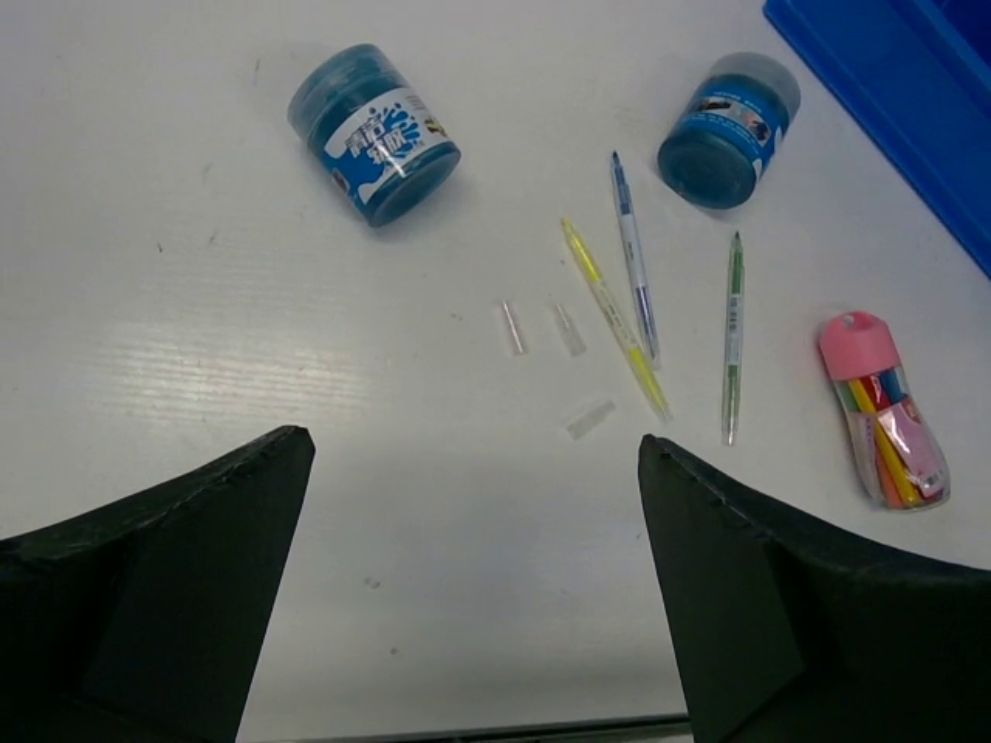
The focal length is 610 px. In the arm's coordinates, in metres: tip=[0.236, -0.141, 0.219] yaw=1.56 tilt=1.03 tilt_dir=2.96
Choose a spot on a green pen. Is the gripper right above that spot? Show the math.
Green pen: pixel (733, 333)
Spot straight below the gripper: (387, 448)
Error right in the image ≈ 0.225 m
Error up in the image ≈ 0.077 m
Image right, in the arm's axes = (cos(yaw), sin(yaw)) = (cos(1.56), sin(1.56)) = (0.011, 1.000)
Image up, in the arm's axes = (-sin(yaw), cos(yaw)) = (-1.000, 0.011)
Move = error right × image right + error up × image up = 0.225 × (0.011, 1.000) + 0.077 × (-1.000, 0.011) = (-0.075, 0.226) m
Goal = tip + move = (0.236, -0.141) + (-0.075, 0.226) = (0.161, 0.085) m
Distance to move = √((-0.075)² + 0.226²) = 0.238 m
Lined up (within 0.02 m)? 0.238 ≥ 0.02, so no
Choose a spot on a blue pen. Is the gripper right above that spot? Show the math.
Blue pen: pixel (634, 256)
Spot straight below the gripper: (387, 448)
Error right in the image ≈ 0.153 m
Error up in the image ≈ 0.124 m
Image right, in the arm's axes = (cos(yaw), sin(yaw)) = (cos(1.56), sin(1.56)) = (0.011, 1.000)
Image up, in the arm's axes = (-sin(yaw), cos(yaw)) = (-1.000, 0.011)
Move = error right × image right + error up × image up = 0.153 × (0.011, 1.000) + 0.124 × (-1.000, 0.011) = (-0.122, 0.154) m
Goal = tip + move = (0.236, -0.141) + (-0.122, 0.154) = (0.114, 0.013) m
Distance to move = √((-0.122)² + 0.154²) = 0.196 m
Lined up (within 0.02 m)? 0.196 ≥ 0.02, so no
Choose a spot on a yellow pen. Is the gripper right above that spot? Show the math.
Yellow pen: pixel (615, 318)
Spot straight below the gripper: (387, 448)
Error right in the image ≈ 0.139 m
Error up in the image ≈ 0.083 m
Image right, in the arm's axes = (cos(yaw), sin(yaw)) = (cos(1.56), sin(1.56)) = (0.011, 1.000)
Image up, in the arm's axes = (-sin(yaw), cos(yaw)) = (-1.000, 0.011)
Move = error right × image right + error up × image up = 0.139 × (0.011, 1.000) + 0.083 × (-1.000, 0.011) = (-0.081, 0.140) m
Goal = tip + move = (0.236, -0.141) + (-0.081, 0.140) = (0.155, -0.001) m
Distance to move = √((-0.081)² + 0.140²) = 0.162 m
Lined up (within 0.02 m)? 0.162 ≥ 0.02, so no
